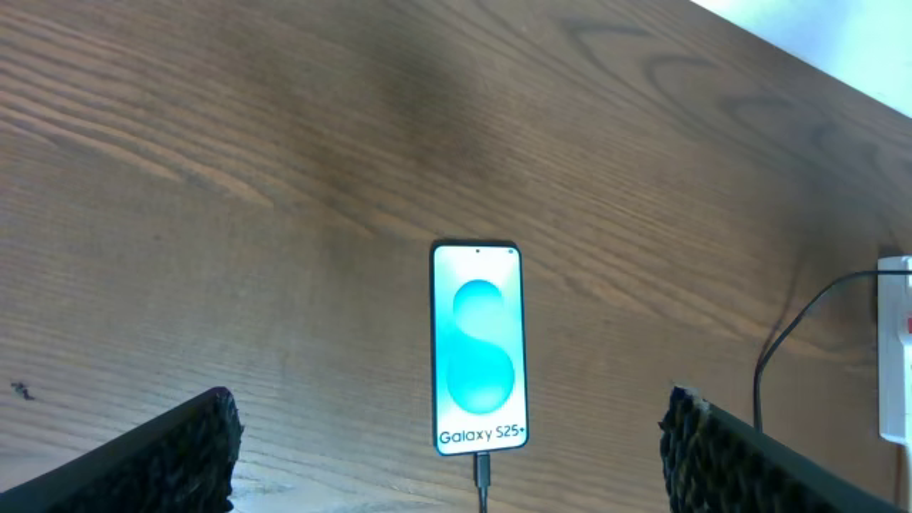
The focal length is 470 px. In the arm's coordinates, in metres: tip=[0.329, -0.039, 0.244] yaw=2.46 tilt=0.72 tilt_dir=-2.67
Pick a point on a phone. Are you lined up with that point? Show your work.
Phone: pixel (476, 265)
Spot straight below the gripper: (337, 366)
Error right in the image ≈ 0.101 m
Error up in the image ≈ 0.078 m
Image right, in the arm's axes = (cos(yaw), sin(yaw)) = (cos(2.46), sin(2.46)) = (-0.777, 0.630)
Image up, in the arm's axes = (-sin(yaw), cos(yaw)) = (-0.630, -0.777)
Move = error right × image right + error up × image up = 0.101 × (-0.777, 0.630) + 0.078 × (-0.630, -0.777) = (-0.128, 0.003) m
Target = tip + move = (0.329, -0.039) + (-0.128, 0.003) = (0.201, -0.036) m
Distance to move = √((-0.128)² + 0.003²) = 0.128 m
Lined up (within 0.02 m)? 0.128 ≥ 0.02, so no
